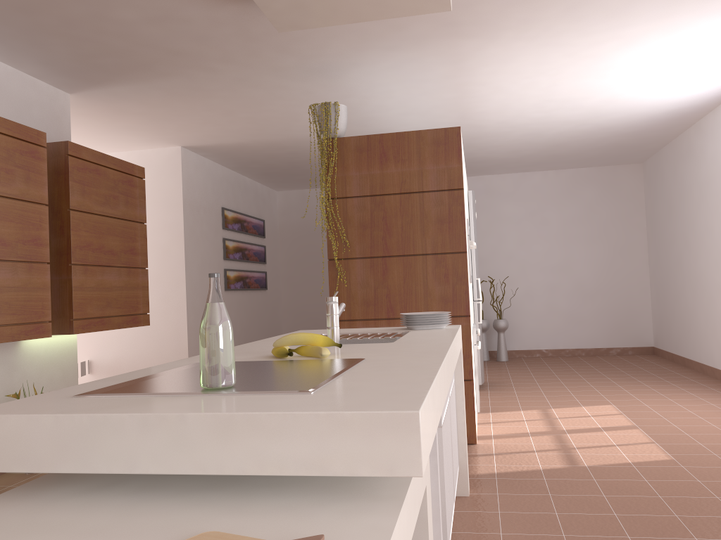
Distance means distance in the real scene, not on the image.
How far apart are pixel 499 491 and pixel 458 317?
3.98 ft

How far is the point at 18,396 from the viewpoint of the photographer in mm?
3644

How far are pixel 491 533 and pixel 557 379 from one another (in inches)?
164

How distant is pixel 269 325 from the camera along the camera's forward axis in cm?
846

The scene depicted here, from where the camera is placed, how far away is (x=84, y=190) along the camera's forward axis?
13.1ft

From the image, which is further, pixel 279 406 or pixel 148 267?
pixel 148 267

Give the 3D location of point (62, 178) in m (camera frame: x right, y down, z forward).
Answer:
(-1.85, -0.57, 3.87)

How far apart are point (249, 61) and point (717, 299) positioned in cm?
473

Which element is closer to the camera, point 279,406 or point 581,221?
point 279,406

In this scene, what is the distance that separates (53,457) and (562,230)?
315 inches

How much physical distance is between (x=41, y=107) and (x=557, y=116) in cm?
422

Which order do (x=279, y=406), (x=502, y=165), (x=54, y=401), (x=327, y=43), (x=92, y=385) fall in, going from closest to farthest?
(x=279, y=406) < (x=54, y=401) < (x=92, y=385) < (x=327, y=43) < (x=502, y=165)

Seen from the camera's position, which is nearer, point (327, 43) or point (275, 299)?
point (327, 43)

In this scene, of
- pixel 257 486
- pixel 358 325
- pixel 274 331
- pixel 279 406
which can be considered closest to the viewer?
pixel 279 406

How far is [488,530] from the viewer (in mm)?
2510

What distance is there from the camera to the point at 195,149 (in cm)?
632

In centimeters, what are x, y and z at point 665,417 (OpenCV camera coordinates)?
(215, 104, 440)

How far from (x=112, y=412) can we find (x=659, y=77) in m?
4.85

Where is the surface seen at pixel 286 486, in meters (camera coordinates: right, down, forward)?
(-0.13, 0.38, 1.11)

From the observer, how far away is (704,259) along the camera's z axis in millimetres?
6124

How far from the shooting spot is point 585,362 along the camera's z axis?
7586 millimetres

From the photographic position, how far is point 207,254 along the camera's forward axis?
6637 mm

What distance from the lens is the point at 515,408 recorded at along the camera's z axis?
4971mm
